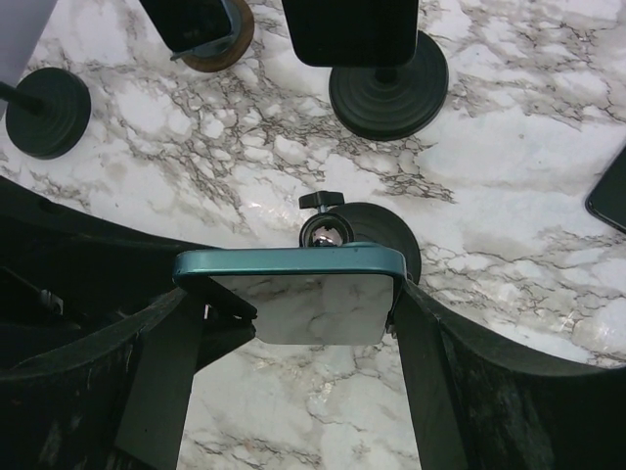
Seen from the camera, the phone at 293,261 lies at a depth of 0.106 metres.
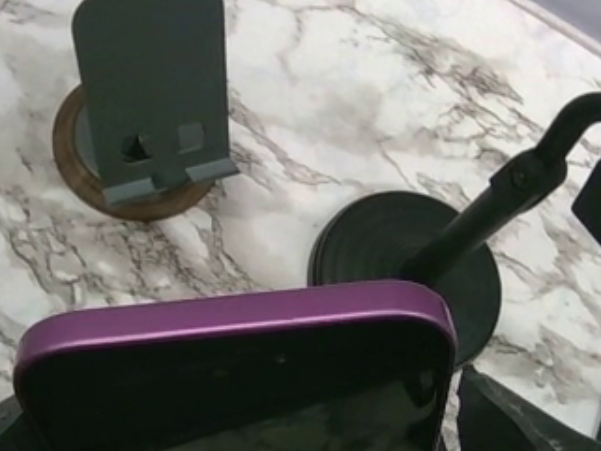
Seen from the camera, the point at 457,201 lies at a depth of 0.456 metres.
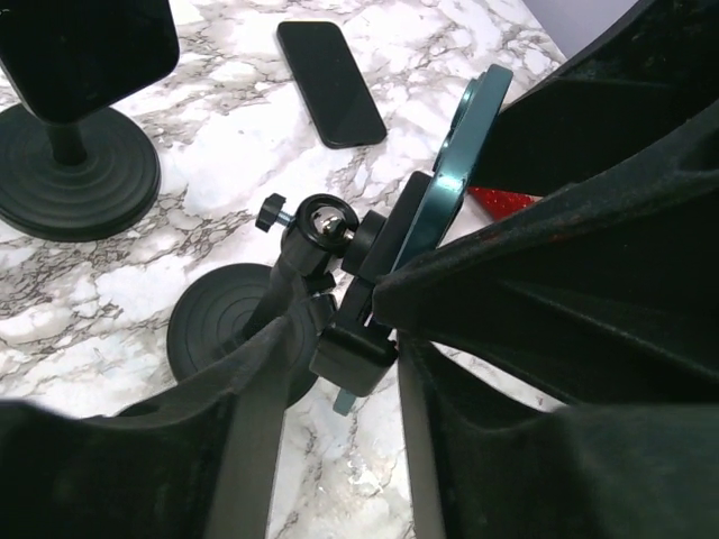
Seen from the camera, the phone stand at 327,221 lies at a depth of 0.173 metres.
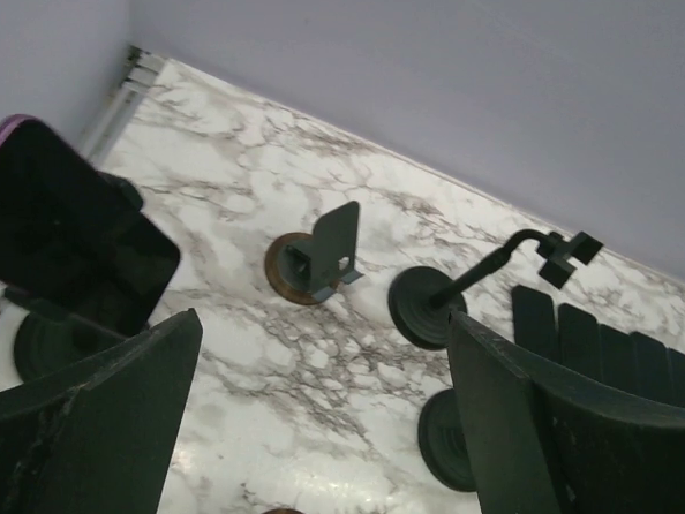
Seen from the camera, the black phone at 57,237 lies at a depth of 0.223 metres.
